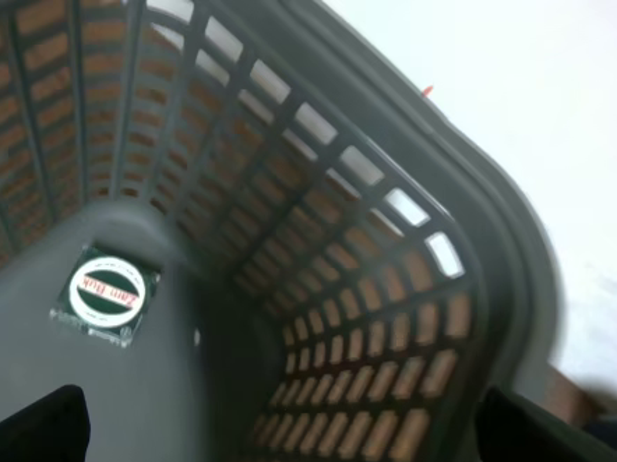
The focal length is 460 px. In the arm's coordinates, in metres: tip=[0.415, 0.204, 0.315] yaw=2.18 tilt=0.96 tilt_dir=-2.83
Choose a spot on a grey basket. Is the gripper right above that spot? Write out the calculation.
Grey basket: pixel (203, 130)
Where the gripper would land: (124, 449)
Gap right in the image ≈ 0.008 m
Gap up in the image ≈ 0.197 m
Image right, in the arm's axes = (cos(yaw), sin(yaw)) = (cos(2.18), sin(2.18)) = (-0.572, 0.820)
Image up, in the arm's axes = (-sin(yaw), cos(yaw)) = (-0.820, -0.572)
Move = gap right * image right + gap up * image up = 0.008 * (-0.572, 0.820) + 0.197 * (-0.820, -0.572) = (-0.166, -0.106) m
Target = tip + move = (0.415, 0.204) + (-0.166, -0.106) = (0.249, 0.098) m
Distance to move = sqrt((-0.166)^2 + (-0.106)^2) = 0.197 m
Lined up (within 0.02 m)? 0.197 >= 0.02, so no
